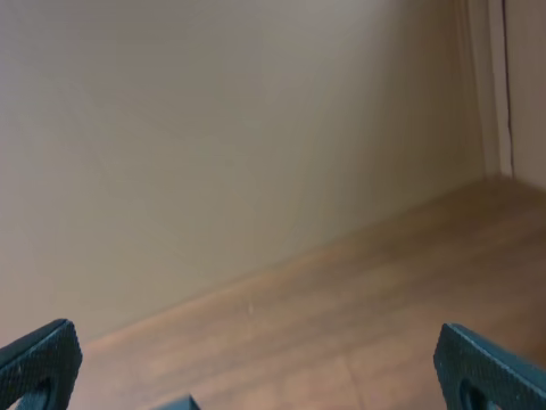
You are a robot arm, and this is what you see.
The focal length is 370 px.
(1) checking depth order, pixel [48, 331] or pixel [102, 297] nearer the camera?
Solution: pixel [48, 331]
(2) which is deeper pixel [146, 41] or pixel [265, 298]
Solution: pixel [265, 298]
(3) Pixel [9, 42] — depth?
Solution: 565 mm
